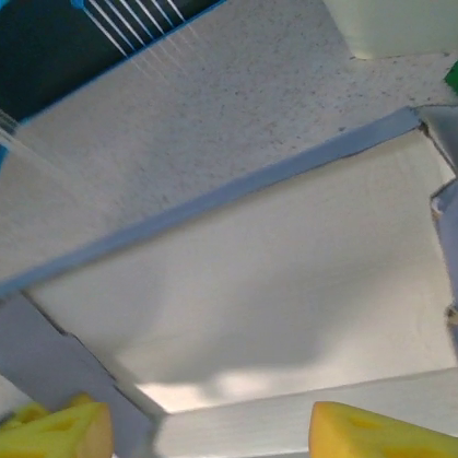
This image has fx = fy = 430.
**On which side, left or right, of the fingers is the white container at (378, 27)?
A. right
B. left**
A

**How far in front of the tool tip does the white container at (378, 27) sit along the gripper's pointing direction, ignoring sideways offset?
A. 443 millimeters
B. 262 millimeters**
B

